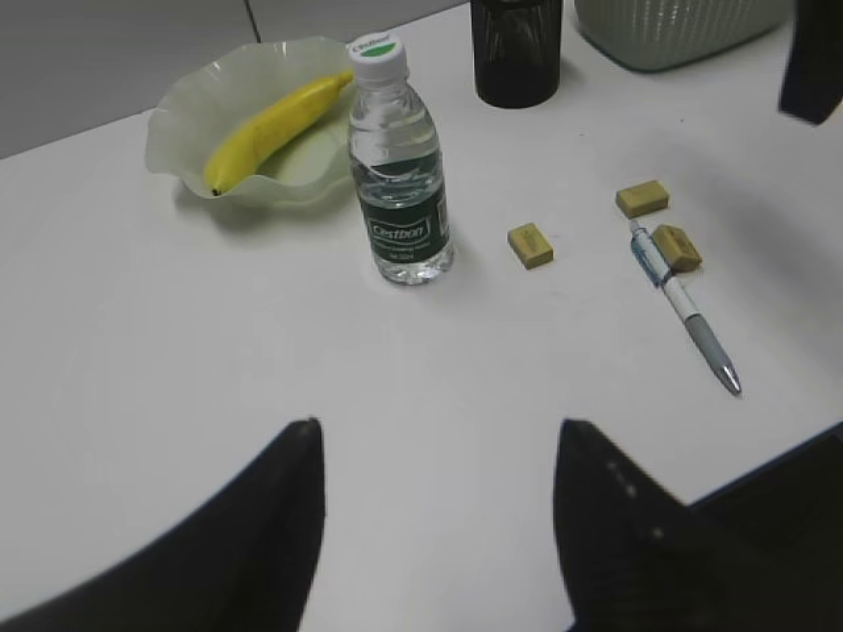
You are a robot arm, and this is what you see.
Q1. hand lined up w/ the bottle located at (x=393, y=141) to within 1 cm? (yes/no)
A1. no

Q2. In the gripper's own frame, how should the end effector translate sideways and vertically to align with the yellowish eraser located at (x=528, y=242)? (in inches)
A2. 2.8 in right, then 2.3 in down

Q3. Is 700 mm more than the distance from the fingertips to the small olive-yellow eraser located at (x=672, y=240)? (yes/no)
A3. yes

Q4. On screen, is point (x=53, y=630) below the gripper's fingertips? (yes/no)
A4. yes

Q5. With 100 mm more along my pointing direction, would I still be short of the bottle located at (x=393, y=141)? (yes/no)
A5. yes

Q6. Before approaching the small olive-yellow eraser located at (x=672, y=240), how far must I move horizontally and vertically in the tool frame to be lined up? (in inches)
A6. 6.5 in right, then 2.0 in down

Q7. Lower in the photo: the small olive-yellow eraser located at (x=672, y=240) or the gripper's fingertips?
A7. the gripper's fingertips

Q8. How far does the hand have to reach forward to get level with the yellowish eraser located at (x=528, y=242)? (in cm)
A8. ~34.7 cm

